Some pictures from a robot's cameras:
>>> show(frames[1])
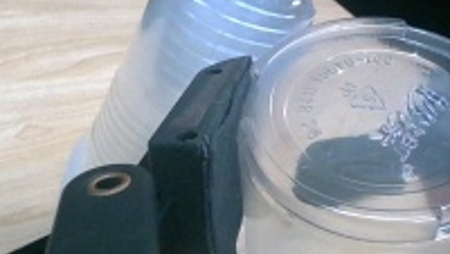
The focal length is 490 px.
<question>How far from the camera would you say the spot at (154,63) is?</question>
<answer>6.2 inches</answer>
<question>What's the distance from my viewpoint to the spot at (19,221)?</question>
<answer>11.1 inches</answer>
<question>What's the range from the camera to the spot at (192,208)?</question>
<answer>3.1 inches</answer>
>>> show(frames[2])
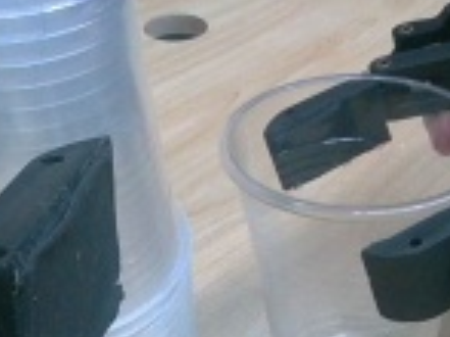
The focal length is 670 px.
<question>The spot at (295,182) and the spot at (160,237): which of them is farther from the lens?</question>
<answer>the spot at (295,182)</answer>
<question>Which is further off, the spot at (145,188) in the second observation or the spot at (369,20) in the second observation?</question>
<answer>the spot at (369,20) in the second observation</answer>
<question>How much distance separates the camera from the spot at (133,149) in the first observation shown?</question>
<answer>6.7 inches</answer>
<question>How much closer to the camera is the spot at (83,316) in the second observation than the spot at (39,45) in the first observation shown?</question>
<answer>12.0 inches</answer>
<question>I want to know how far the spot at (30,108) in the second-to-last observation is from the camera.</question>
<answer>13.6 inches</answer>
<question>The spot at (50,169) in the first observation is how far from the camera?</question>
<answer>12.4 inches</answer>
